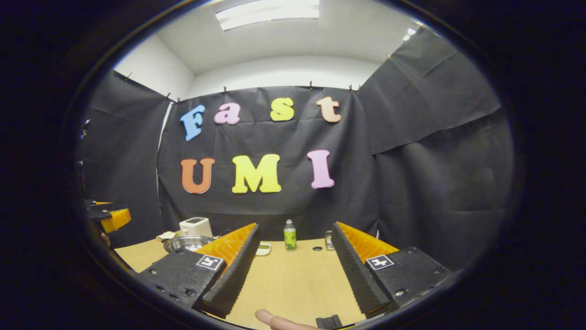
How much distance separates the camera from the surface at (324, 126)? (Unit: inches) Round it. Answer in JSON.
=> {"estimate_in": 42}
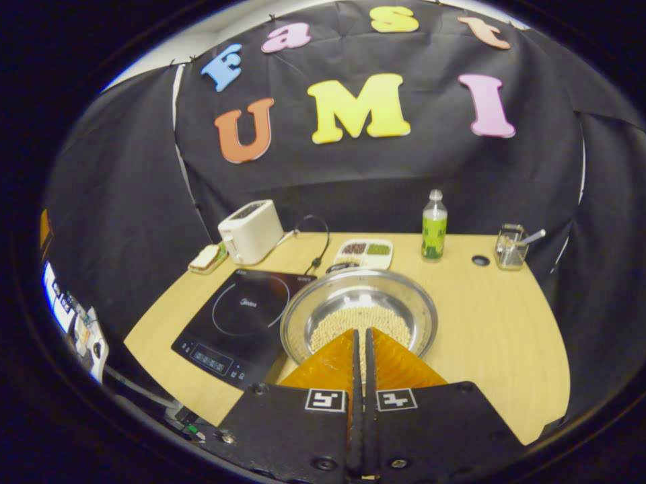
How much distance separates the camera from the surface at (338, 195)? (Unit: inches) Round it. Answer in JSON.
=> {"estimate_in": 32}
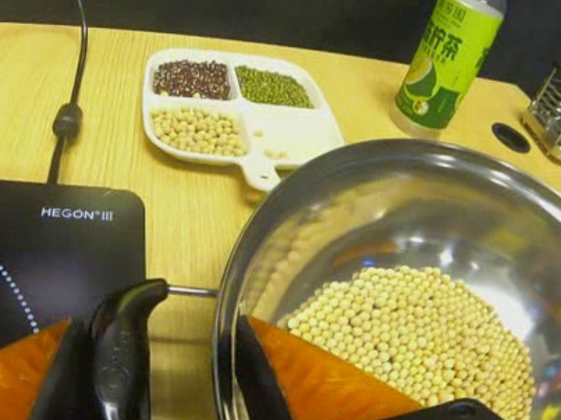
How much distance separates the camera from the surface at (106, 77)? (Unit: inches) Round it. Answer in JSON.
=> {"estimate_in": 13}
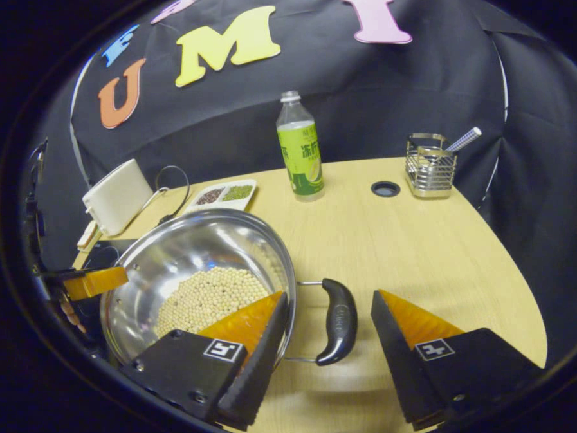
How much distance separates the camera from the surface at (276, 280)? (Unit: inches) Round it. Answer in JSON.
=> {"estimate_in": 8}
